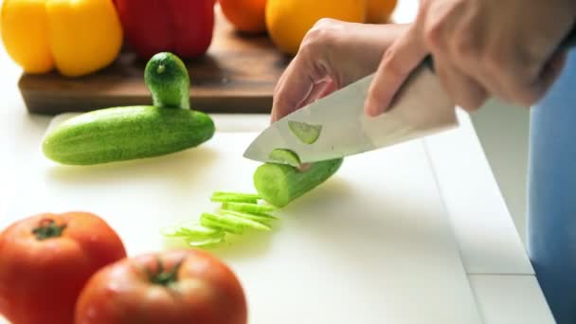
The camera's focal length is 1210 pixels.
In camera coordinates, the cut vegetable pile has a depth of 87.2 centimeters.
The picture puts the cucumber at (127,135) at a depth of 94.7 centimeters.
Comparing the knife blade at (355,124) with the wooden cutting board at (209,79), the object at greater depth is the wooden cutting board.
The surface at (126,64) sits 107.3 centimeters from the camera.
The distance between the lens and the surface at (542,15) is 69.0 centimeters.
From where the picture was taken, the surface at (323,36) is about 91.0 centimeters away.
